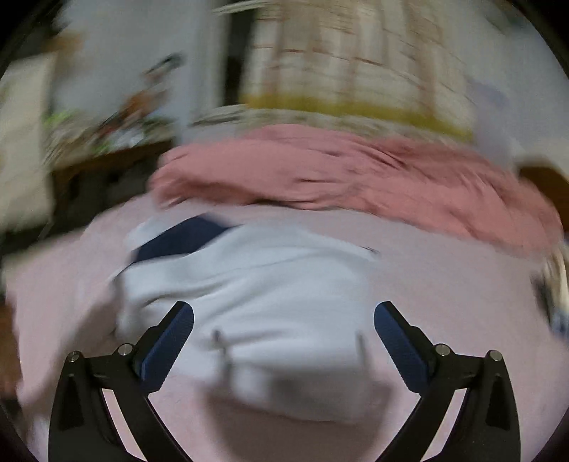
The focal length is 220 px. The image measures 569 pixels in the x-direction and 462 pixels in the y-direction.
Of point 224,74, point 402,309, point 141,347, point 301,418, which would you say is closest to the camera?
point 141,347

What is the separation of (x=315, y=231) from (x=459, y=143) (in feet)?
3.509

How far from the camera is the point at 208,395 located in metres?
0.149

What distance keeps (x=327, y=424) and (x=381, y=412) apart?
0.048m

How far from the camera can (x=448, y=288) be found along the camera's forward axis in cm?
28.9

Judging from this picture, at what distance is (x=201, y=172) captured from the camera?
54.2 centimetres

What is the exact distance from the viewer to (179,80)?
111.6cm

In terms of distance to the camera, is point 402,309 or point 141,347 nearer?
point 141,347

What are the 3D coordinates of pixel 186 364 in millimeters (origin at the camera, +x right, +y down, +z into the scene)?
(-91, 117, 167)

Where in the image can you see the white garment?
(270, 291)

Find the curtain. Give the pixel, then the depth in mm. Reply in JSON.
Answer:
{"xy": [356, 64], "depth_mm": 828}

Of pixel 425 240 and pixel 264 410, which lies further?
pixel 425 240

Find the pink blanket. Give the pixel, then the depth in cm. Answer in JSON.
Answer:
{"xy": [338, 171], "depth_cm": 61.8}

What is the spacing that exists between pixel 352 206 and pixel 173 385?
1.931 ft

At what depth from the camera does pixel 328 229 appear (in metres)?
0.477

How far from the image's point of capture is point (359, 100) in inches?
35.75

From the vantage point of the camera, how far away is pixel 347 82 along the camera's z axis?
91.8 centimetres

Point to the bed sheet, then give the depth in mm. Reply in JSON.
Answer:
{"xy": [445, 302], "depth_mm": 259}

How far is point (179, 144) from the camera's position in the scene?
132.6 centimetres

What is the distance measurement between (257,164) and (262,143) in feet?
0.280

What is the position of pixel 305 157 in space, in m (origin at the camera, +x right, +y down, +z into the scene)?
(0.061, -0.239, 0.600)
